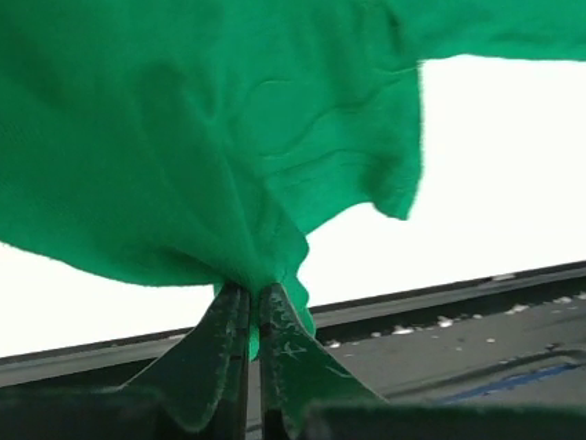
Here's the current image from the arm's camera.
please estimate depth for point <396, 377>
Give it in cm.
approximately 31.1 centimetres
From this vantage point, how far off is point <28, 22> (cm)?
approximately 14.5 centimetres
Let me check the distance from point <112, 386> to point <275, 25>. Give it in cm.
approximately 14.8 centimetres
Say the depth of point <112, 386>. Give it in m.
approximately 0.228 metres
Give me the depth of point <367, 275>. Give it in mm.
approximately 260 millimetres
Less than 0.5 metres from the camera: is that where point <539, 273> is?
yes
